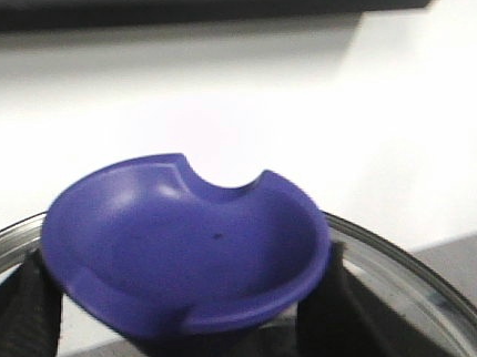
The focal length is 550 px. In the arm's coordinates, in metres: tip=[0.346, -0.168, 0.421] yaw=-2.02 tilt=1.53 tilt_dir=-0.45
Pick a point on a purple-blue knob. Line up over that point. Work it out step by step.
Purple-blue knob: pixel (186, 259)
Spot straight below the gripper: (182, 287)
Error right in the picture ≈ 0.001 m
Error up in the picture ≈ 0.003 m
Picture right, in the arm's axes = (cos(yaw), sin(yaw)) = (cos(-2.02), sin(-2.02)) = (-0.434, -0.901)
Picture up, in the arm's axes = (-sin(yaw), cos(yaw)) = (0.901, -0.434)
Move = error right · picture right + error up · picture up = 0.001 · (-0.434, -0.901) + 0.003 · (0.901, -0.434) = (0.002, -0.002) m
New position = tip + move = (0.346, -0.168) + (0.002, -0.002) = (0.348, -0.170) m
Length of the move = √(0.002² + (-0.002)²) = 0.003 m
Lined up already (within 0.02 m)? 0.003 < 0.02, so yes
